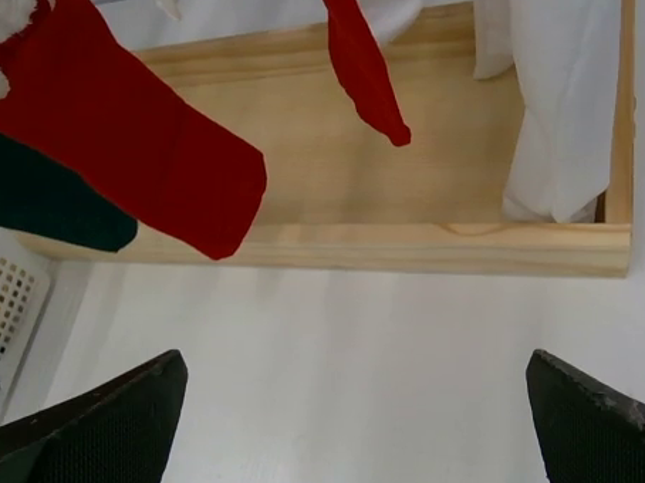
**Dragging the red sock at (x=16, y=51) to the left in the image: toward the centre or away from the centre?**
Away from the centre.

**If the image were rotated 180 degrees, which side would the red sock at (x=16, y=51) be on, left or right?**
Right.

